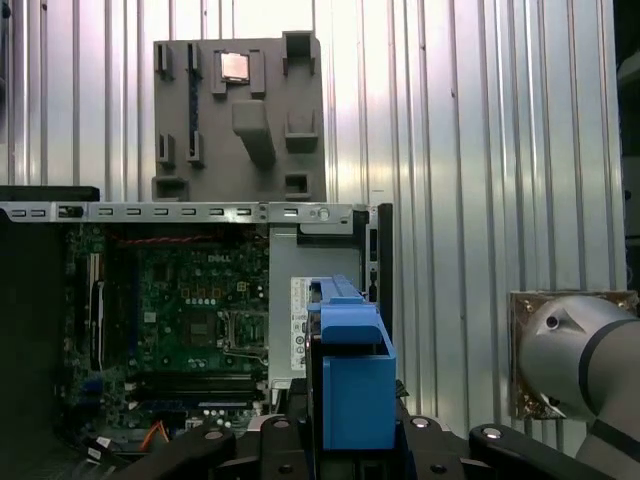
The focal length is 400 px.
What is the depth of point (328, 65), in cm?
50.7
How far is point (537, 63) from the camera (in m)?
0.52
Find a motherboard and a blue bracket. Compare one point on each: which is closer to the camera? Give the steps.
Motherboard: at (165, 345), depth ≈ 46.7 cm
Blue bracket: at (358, 382), depth ≈ 11.3 cm
Comparison: 11.3 < 46.7
Closer to the camera: blue bracket
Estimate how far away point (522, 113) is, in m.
0.51
